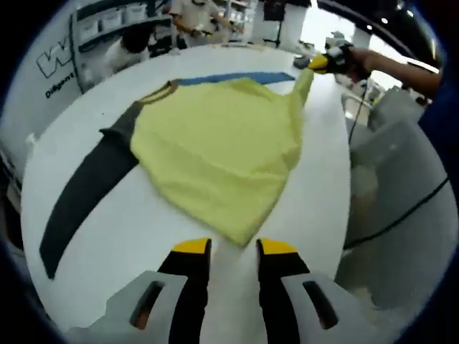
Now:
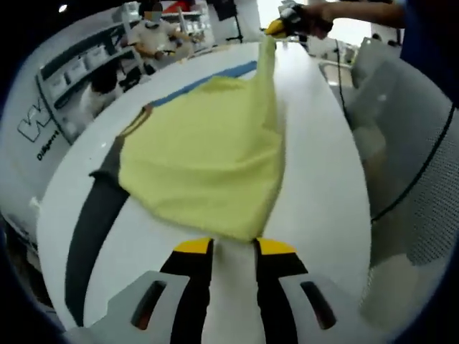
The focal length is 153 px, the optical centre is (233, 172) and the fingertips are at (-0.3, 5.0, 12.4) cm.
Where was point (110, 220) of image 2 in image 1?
[110, 182]
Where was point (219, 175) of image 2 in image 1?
[228, 177]
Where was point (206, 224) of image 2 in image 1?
[206, 219]
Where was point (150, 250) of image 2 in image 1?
[148, 224]
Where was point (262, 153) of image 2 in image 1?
[272, 173]
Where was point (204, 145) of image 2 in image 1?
[222, 141]
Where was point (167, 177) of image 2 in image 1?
[181, 160]
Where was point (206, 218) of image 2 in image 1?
[208, 213]
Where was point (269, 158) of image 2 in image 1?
[276, 179]
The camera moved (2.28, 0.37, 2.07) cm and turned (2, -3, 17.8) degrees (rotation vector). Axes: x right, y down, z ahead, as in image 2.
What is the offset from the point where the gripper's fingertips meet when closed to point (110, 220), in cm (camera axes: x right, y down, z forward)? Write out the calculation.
In image 1: (110, 182)
Lens distortion: too large to triangulate
Depth ~ 16.2 cm
Right of the camera ~ -18.2 cm
Down from the camera ~ 7.0 cm
Offset = (right, down, depth) - fingertips = (-18.2, 7.0, 16.2) - (-0.3, 5.0, 12.4) = (-17.9, 2.0, 3.8) cm
Is that point where the fingertips would close? no
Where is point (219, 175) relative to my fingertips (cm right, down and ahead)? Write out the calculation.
In image 1: (228, 177)
Lens distortion: small
With the camera's turn undone = (228, 177) rotated by (-2, 3, -17.8) degrees = (238, 182)
Shift in x = 238 - 219 = 19 px
Pixels from centre = 238 - 233 = 5 px
Depth = (focal length * move right - pixels from centre * move ahead) / shift = (153 * 2.28 - 5 * 2.07) / 19 = (348.84 - 10.35) / 19 = 338.49 / 19 = 17.8 cm
Right of the camera = (x - centre x) * depth / focal length = (219 - 233) * 17.8 / 153 = -1.6 cm
Down from the camera = (y - centre y) * depth / focal length = (175 - 172) * 17.8 / 153 = 0.3 cm
Offset = (right, down, depth) - fingertips = (-1.6, 0.3, 17.8) - (-0.3, 5.0, 12.4) = (-1.3, -4.7, 5.4) cm
Is that point where the fingertips would close? no
